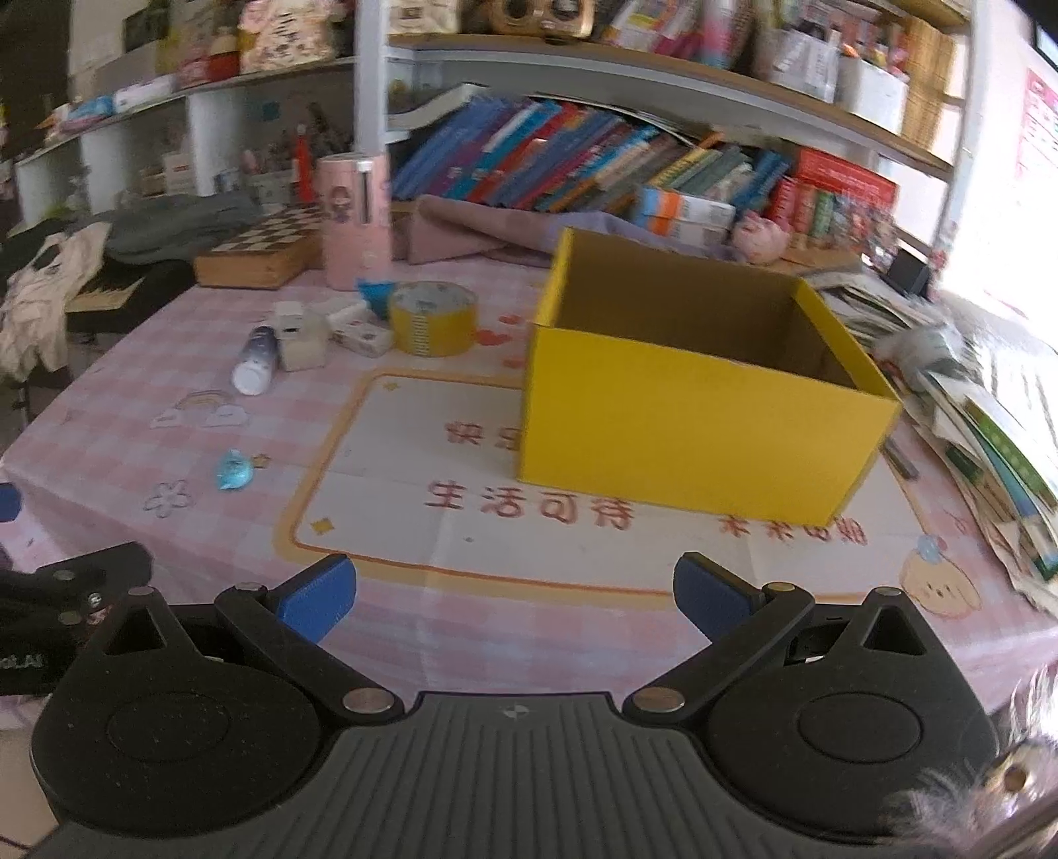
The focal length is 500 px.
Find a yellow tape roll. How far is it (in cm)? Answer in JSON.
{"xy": [432, 318], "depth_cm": 42.3}
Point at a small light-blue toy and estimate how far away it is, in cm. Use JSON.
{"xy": [233, 470], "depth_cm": 30.4}
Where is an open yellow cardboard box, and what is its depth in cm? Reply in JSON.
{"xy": [695, 423], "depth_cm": 27.5}
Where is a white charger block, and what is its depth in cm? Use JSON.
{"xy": [301, 337], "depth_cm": 40.9}
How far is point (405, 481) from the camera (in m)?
0.33
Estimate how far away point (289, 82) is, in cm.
78.5
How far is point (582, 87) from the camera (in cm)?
73.2
